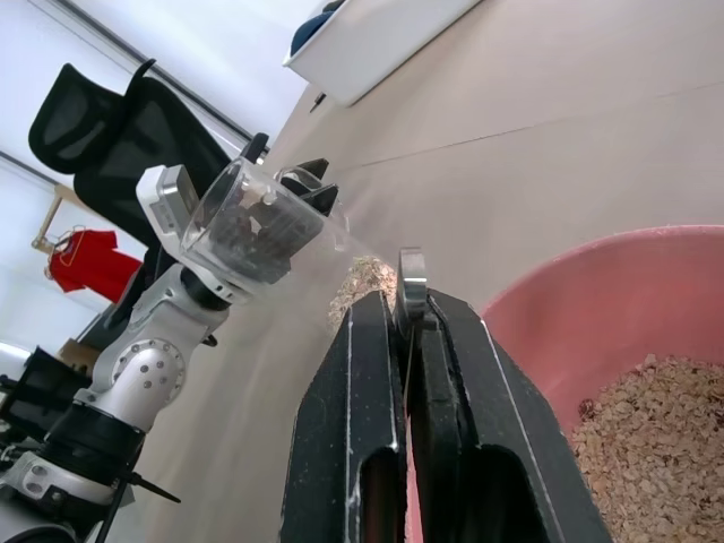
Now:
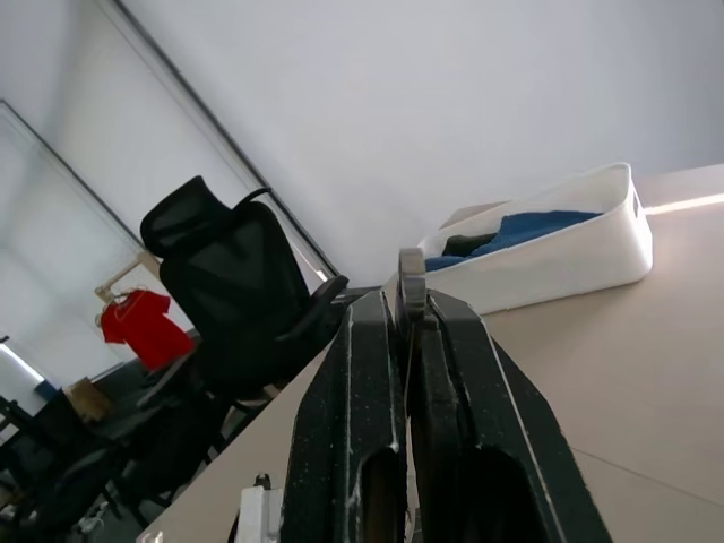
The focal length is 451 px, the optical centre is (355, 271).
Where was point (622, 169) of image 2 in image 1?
out of view
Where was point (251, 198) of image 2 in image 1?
[139, 76]
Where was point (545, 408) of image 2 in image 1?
on the gripper
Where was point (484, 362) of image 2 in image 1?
on the gripper
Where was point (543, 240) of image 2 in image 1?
out of view
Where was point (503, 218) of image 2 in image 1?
out of view
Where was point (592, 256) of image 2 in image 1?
out of view
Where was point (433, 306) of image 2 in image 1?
on the gripper
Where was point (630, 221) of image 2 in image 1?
out of view
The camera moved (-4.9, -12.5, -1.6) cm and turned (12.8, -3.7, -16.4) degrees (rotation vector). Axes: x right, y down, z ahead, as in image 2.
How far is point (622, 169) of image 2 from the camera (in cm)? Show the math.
Match in image 1: out of view, so can't triangulate
Depth by eye ≈ 42.7 cm
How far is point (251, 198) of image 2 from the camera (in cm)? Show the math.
Match in image 1: (139, 76)
Lens distortion: small
With the camera's turn undone = (139, 76) rotated by (-12.8, 3.7, 16.4) degrees = (232, 146)
Shift in y = 146 - 198 = -52 px
Pixels from centre = 146 - 271 = -125 px
Depth = (focal length * move down - pixels from centre * move ahead) / shift = (451 * (-12.5) - (-125) * (-1.6)) / (-52) = (-5637.5 - 200) / (-52) = -5837.5 / (-52) = 112.3 cm
